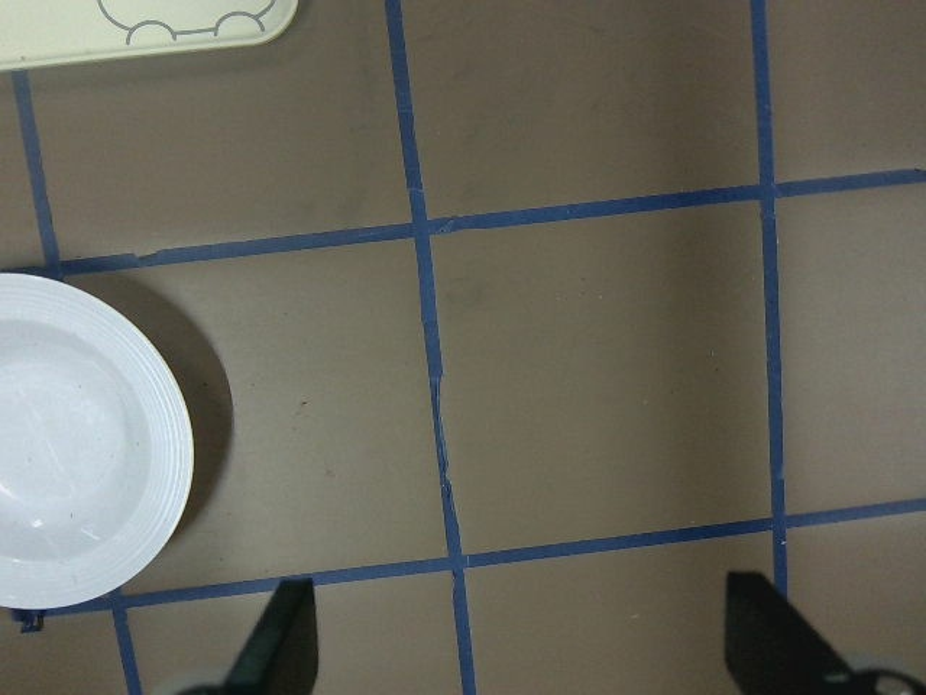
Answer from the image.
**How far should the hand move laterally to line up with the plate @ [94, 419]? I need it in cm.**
left: 26.6 centimetres

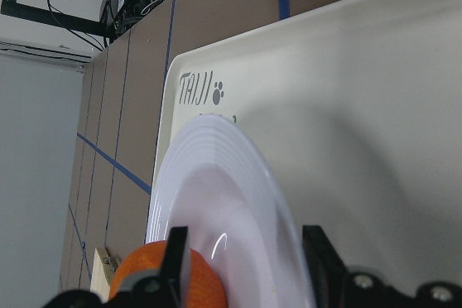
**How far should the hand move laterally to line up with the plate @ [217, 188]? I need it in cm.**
left: 1.1 centimetres

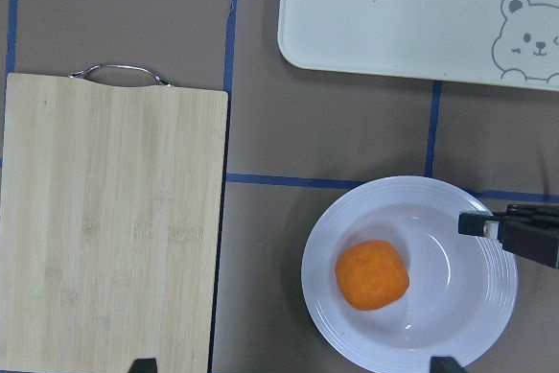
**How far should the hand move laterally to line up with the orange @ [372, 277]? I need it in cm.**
right: 11.0 centimetres

